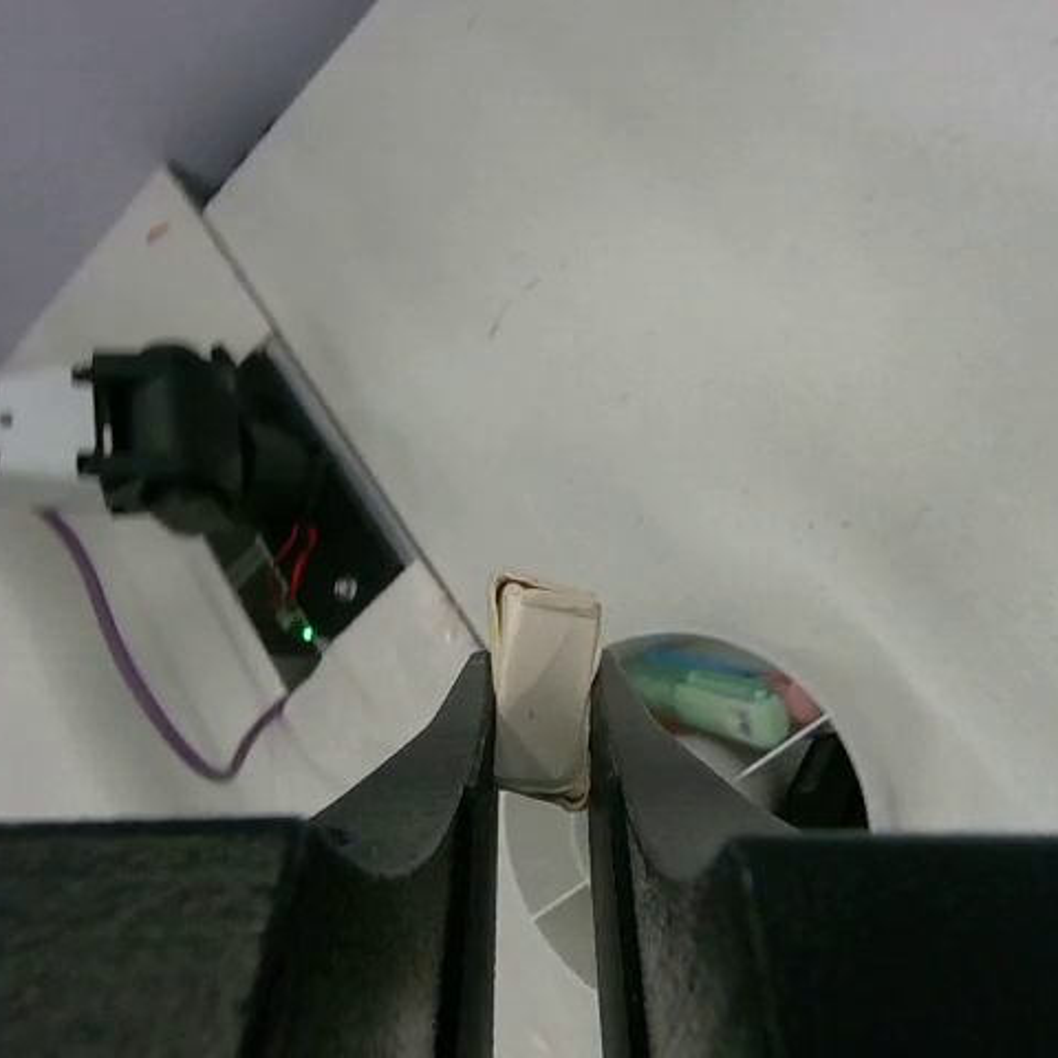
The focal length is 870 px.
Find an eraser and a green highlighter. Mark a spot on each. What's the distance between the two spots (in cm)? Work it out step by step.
Eraser: pixel (545, 657), depth ≈ 12.9 cm
Green highlighter: pixel (717, 702), depth ≈ 33.3 cm
Difference across the image ≈ 7.7 cm
Depth difference = 33.3 − 12.9 = 20.4 cm
Total distance = √(difference across the image² + depth difference²) = √(7.7² + 20.4²) = 21.8 cm
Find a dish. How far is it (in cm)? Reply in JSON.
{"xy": [554, 873], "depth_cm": 36.6}
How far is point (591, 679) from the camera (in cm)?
12.7
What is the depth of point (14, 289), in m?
0.658
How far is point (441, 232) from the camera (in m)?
0.539
